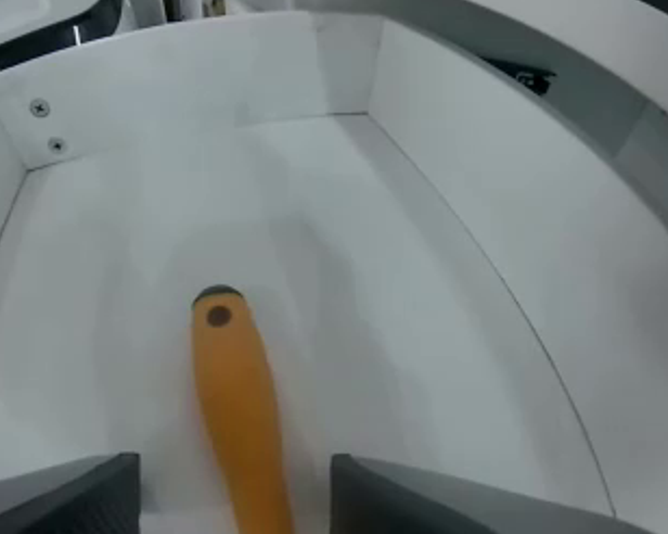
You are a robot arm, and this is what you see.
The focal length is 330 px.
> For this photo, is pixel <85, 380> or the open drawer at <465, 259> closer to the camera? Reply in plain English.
Looking at pixel <85, 380> and the open drawer at <465, 259>, the camera sits closer to pixel <85, 380>.
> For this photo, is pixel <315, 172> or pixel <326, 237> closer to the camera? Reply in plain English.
Looking at pixel <315, 172> and pixel <326, 237>, the camera sits closer to pixel <326, 237>.
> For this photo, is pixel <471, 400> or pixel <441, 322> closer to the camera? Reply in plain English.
Looking at pixel <471, 400> and pixel <441, 322>, the camera sits closer to pixel <471, 400>.
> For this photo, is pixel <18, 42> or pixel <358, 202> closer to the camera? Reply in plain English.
Looking at pixel <18, 42> and pixel <358, 202>, the camera sits closer to pixel <358, 202>.
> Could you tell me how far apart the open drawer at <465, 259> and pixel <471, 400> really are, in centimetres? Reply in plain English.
The open drawer at <465, 259> and pixel <471, 400> sit about 7.8 cm from each other.
